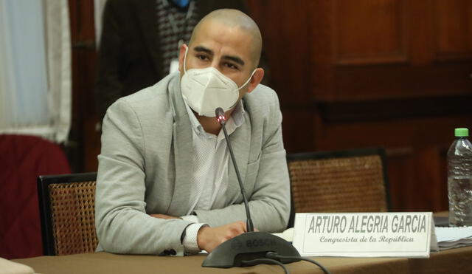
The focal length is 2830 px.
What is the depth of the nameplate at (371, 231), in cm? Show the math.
Edge pixels: (293, 234), (431, 234)
True size parallel to the image plane ≈ 25.9 cm
Size in the image = 431 - 293 = 138 px
Distance = focal length · true size / size in the image = 2830 · 25.9 / 138 = 531.1 cm
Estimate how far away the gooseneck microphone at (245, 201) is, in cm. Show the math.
Edge pixels: (218, 107), (252, 231)
True size parallel to the image plane ≈ 24.2 cm
Size in the image = √((252 - 218)² + (231 - 107)²) = 129 px
Distance = focal length · true size / size in the image = 2830 · 24.2 / 129 = 530.9 cm
